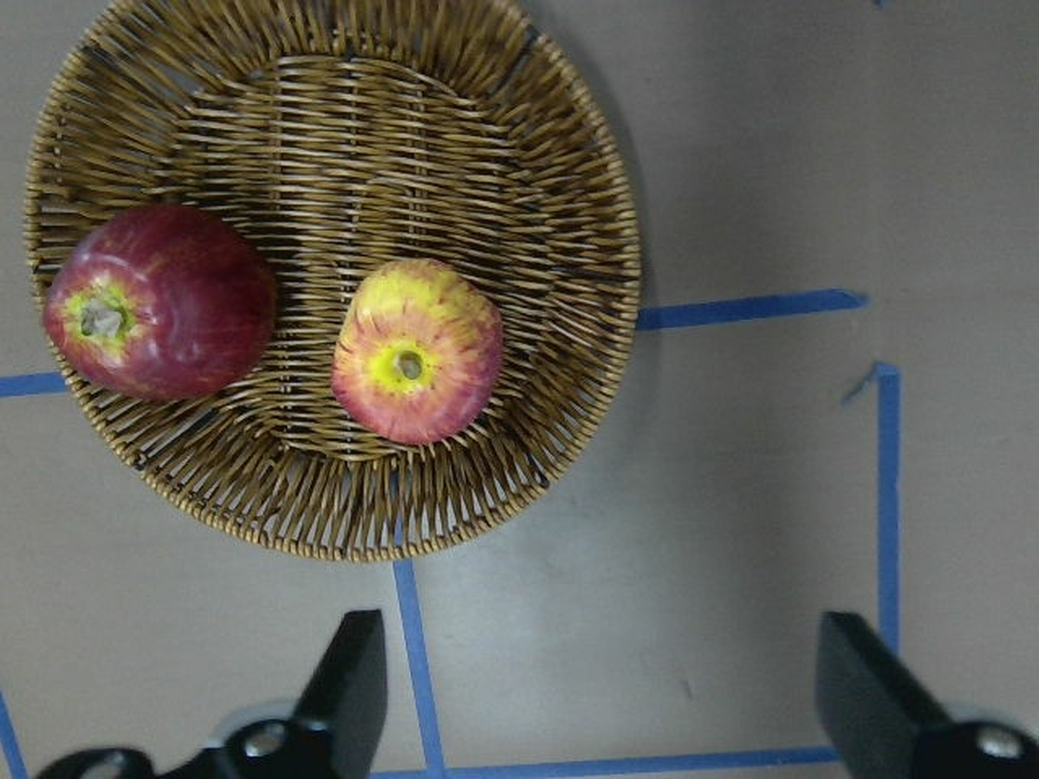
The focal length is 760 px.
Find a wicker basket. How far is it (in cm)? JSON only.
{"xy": [362, 133], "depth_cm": 33.0}
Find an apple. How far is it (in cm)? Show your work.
Position in the image: (416, 361)
Endpoints: (387, 437), (451, 268)
Apparent span = sqrt((451 - 387)^2 + (437 - 268)^2) = 181 px
Actual span ≈ 7.1 cm
Depth = focal length * actual span / apparent span = 760 * 7.1 / 181 = 29.8 cm
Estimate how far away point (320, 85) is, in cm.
32.4
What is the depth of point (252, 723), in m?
0.104
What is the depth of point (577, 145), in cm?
30.8
